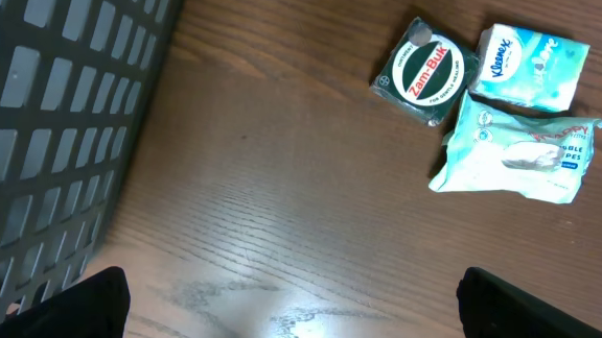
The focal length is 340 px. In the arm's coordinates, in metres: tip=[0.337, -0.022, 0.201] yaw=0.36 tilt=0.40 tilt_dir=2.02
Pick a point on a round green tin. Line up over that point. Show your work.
Round green tin: pixel (426, 72)
Spot straight below the gripper: (297, 192)
Offset right in the image ≈ 0.102 m
Offset up in the image ≈ 0.101 m
Image right, in the arm's axes = (cos(yaw), sin(yaw)) = (cos(0.36), sin(0.36)) = (0.936, 0.352)
Image up, in the arm's axes = (-sin(yaw), cos(yaw)) = (-0.352, 0.936)
Move = offset right * image right + offset up * image up = 0.102 * (0.936, 0.352) + 0.101 * (-0.352, 0.936) = (0.060, 0.130) m
Goal = tip + move = (0.337, -0.022) + (0.060, 0.130) = (0.397, 0.108) m
Distance to move = sqrt(0.060^2 + 0.130^2) = 0.143 m
Lined up before moving (within 0.02 m)? 0.143 >= 0.02, so no
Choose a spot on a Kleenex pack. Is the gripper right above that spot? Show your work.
Kleenex pack: pixel (534, 66)
Spot straight below the gripper: (297, 192)
Offset right in the image ≈ 0.181 m
Offset up in the image ≈ 0.104 m
Image right, in the arm's axes = (cos(yaw), sin(yaw)) = (cos(0.36), sin(0.36)) = (0.936, 0.352)
Image up, in the arm's axes = (-sin(yaw), cos(yaw)) = (-0.352, 0.936)
Move = offset right * image right + offset up * image up = 0.181 * (0.936, 0.352) + 0.104 * (-0.352, 0.936) = (0.133, 0.161) m
Goal = tip + move = (0.337, -0.022) + (0.133, 0.161) = (0.470, 0.139) m
Distance to move = sqrt(0.133^2 + 0.161^2) = 0.209 m
Lined up (within 0.02 m)? 0.209 >= 0.02, so no
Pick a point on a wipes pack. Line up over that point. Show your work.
Wipes pack: pixel (517, 152)
Spot straight below the gripper: (297, 192)
Offset right in the image ≈ 0.169 m
Offset up in the image ≈ 0.038 m
Image right, in the arm's axes = (cos(yaw), sin(yaw)) = (cos(0.36), sin(0.36)) = (0.936, 0.352)
Image up, in the arm's axes = (-sin(yaw), cos(yaw)) = (-0.352, 0.936)
Move = offset right * image right + offset up * image up = 0.169 * (0.936, 0.352) + 0.038 * (-0.352, 0.936) = (0.145, 0.095) m
Goal = tip + move = (0.337, -0.022) + (0.145, 0.095) = (0.482, 0.073) m
Distance to move = sqrt(0.145^2 + 0.095^2) = 0.173 m
Lined up before moving (within 0.02 m)? 0.173 >= 0.02, so no
